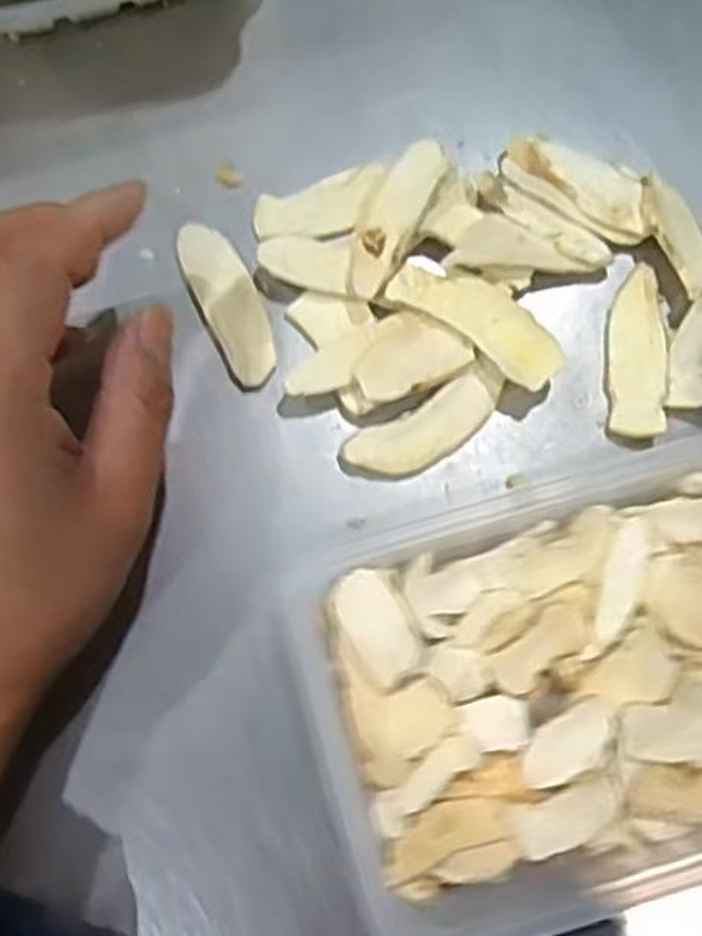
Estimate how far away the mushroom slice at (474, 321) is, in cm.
31.4
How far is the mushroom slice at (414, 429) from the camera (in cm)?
31.2
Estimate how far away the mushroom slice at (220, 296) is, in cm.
32.6
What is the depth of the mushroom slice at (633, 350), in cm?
31.9
